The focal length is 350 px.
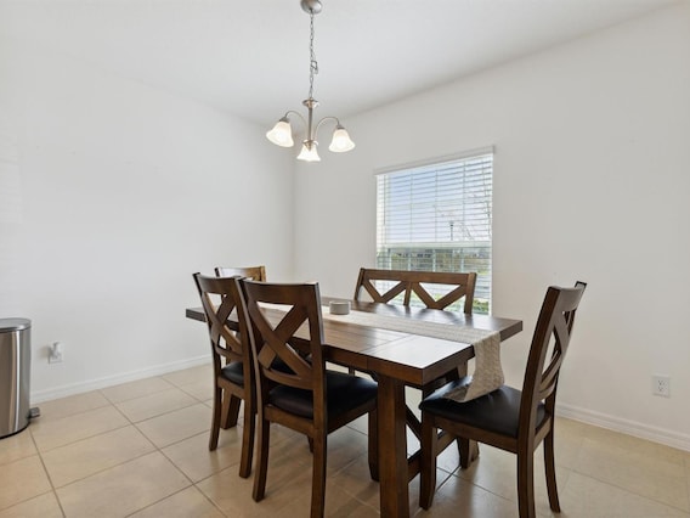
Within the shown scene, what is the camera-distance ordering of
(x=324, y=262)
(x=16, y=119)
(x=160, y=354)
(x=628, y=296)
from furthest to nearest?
(x=324, y=262) → (x=160, y=354) → (x=16, y=119) → (x=628, y=296)

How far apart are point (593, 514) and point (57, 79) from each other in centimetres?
410

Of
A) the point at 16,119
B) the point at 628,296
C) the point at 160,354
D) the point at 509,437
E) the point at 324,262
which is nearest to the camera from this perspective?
the point at 509,437

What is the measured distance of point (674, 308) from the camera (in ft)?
6.35

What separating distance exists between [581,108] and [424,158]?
1164 mm

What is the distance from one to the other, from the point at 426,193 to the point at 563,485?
2.22 metres

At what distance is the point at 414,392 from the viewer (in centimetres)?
275

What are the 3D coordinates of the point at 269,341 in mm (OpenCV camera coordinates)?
(-296, 322, 1398)

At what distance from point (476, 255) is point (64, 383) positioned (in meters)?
3.28

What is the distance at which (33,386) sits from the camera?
2.59m

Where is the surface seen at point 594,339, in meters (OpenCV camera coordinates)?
(1.60, 0.52, 2.20)

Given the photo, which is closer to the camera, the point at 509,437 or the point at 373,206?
the point at 509,437

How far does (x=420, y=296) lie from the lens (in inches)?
90.3

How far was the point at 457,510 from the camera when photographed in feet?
4.78

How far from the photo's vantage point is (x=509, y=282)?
2.56 m

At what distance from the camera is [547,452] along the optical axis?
1.44 meters

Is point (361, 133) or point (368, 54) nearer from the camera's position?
point (368, 54)

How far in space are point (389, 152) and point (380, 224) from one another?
26.7 inches

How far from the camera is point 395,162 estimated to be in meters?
3.26

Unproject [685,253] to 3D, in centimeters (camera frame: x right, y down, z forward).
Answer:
(190, -3, 190)

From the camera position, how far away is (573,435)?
2058 millimetres

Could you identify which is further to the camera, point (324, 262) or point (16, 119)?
point (324, 262)

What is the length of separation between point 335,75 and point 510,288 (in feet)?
7.06
